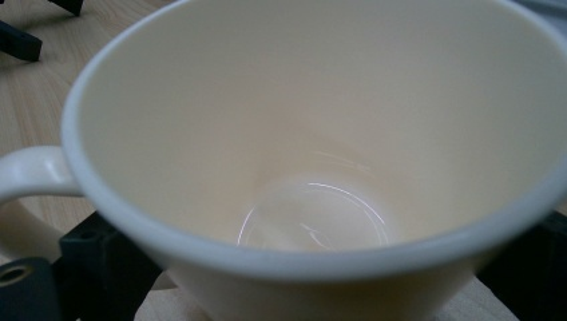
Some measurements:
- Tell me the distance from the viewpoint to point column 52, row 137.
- about 0.186 meters
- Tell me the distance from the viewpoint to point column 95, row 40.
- about 0.273 meters
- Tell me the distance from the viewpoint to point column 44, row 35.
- about 0.291 meters
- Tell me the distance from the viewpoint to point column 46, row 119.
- about 0.199 meters
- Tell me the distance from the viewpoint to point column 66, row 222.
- about 0.139 meters
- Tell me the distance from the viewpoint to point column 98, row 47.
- about 0.262 meters
